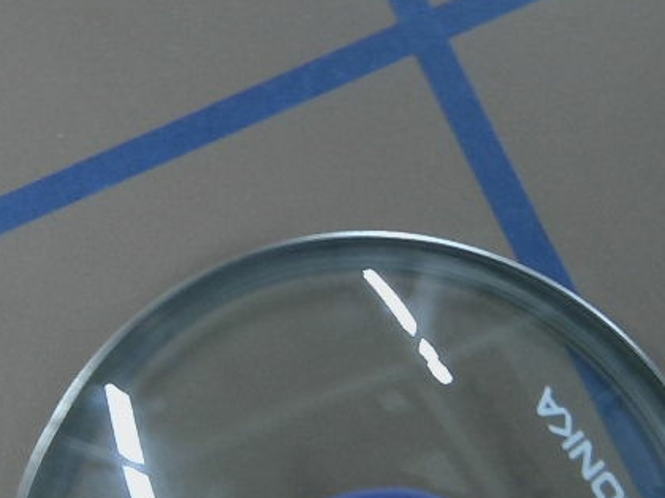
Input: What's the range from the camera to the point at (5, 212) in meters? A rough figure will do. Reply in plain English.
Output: Relative to the camera, the point at (5, 212) sits at a depth of 0.20 m.
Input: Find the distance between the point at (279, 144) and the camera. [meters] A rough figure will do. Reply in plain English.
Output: The point at (279, 144) has a depth from the camera of 0.21 m.
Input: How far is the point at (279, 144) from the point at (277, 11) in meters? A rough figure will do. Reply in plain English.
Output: From the point at (279, 144) to the point at (277, 11) it is 0.04 m.
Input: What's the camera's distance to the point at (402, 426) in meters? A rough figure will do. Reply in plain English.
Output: In camera coordinates, the point at (402, 426) has a depth of 0.19 m.
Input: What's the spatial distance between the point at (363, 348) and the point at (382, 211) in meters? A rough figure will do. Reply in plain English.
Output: The segment joining the point at (363, 348) and the point at (382, 211) has a length of 0.04 m.
